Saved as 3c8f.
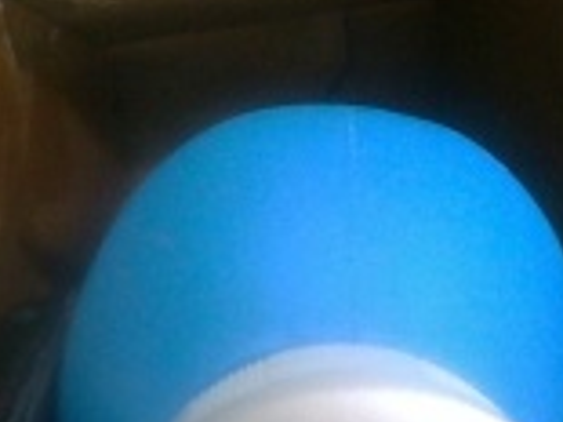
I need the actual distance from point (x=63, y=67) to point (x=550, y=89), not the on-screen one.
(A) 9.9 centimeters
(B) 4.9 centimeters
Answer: A
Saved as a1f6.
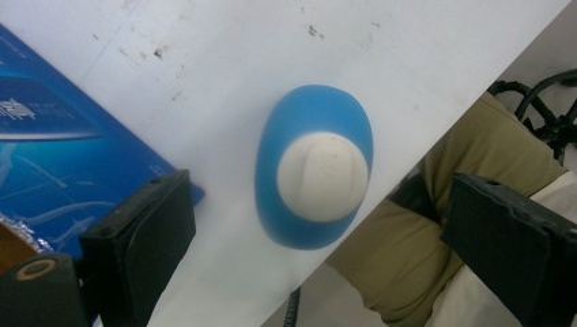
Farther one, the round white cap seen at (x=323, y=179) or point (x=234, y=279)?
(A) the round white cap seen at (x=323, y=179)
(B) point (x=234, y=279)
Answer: B
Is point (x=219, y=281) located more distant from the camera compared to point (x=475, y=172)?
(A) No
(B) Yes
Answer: A
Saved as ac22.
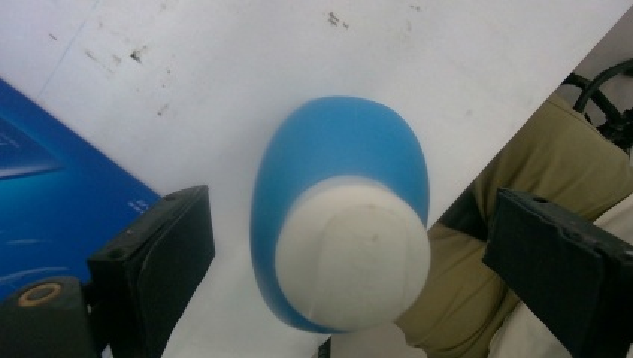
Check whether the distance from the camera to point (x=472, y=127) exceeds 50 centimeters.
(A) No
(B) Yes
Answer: A
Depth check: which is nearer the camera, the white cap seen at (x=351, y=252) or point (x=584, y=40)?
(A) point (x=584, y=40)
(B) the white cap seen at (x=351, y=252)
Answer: B
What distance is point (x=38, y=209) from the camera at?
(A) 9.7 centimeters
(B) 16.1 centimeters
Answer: B
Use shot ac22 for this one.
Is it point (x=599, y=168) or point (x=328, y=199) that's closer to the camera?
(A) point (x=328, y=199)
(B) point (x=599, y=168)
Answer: A
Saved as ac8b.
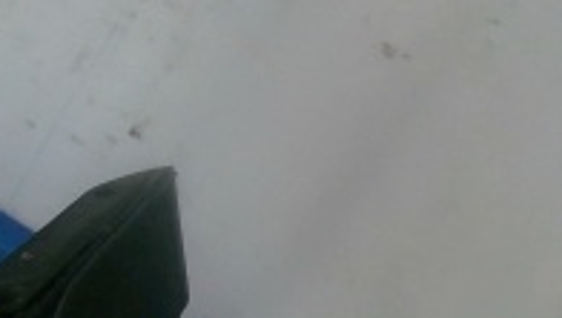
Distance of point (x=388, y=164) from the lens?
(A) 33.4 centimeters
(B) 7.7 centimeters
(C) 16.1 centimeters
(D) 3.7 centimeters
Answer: A
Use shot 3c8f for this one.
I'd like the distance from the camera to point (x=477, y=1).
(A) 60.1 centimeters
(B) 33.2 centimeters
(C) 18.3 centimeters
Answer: C
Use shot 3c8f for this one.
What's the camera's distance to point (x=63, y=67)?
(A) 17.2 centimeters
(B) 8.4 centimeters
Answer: A
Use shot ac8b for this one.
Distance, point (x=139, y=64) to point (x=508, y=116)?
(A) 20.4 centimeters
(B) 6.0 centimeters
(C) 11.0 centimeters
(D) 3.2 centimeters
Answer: A
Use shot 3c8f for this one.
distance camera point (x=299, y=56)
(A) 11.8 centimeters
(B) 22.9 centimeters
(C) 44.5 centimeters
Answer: B
